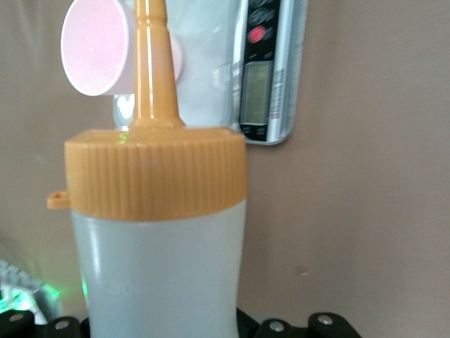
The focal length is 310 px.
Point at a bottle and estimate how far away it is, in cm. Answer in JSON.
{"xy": [155, 194], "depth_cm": 7.7}
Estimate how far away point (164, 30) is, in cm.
10.0
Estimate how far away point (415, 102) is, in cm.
23.6
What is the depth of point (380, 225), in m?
0.26
